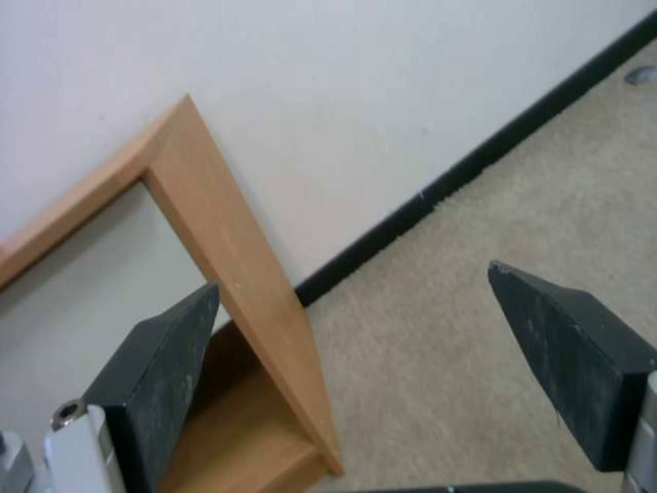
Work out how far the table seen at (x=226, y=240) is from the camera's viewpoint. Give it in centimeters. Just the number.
45.8

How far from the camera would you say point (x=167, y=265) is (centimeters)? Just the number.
36.2

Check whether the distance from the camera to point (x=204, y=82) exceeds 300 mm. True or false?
True

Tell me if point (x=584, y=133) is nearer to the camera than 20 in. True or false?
False

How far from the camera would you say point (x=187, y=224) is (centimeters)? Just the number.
35.8

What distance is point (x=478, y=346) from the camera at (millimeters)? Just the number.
575

